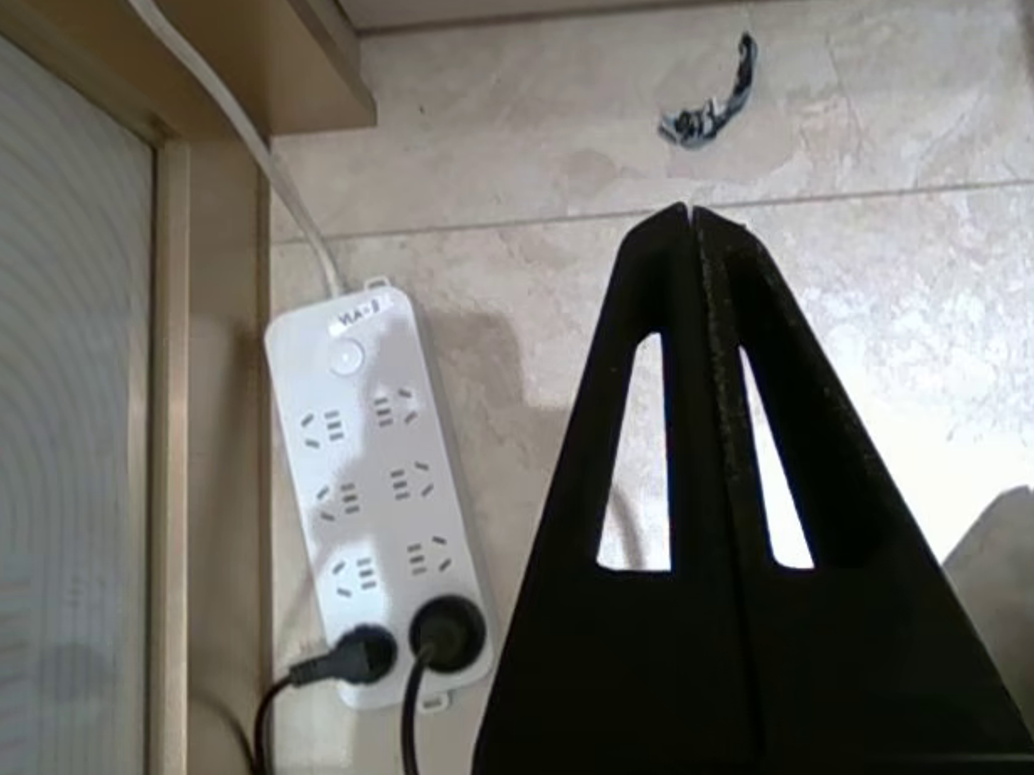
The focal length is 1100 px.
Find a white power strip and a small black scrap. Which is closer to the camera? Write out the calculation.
White power strip: pixel (389, 552), depth ~ 56.6 cm
Small black scrap: pixel (688, 126), depth ~ 63.9 cm
Comparison: 56.6 < 63.9
Answer: white power strip
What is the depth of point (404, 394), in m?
0.58
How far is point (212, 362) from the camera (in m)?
0.55
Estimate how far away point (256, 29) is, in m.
0.53
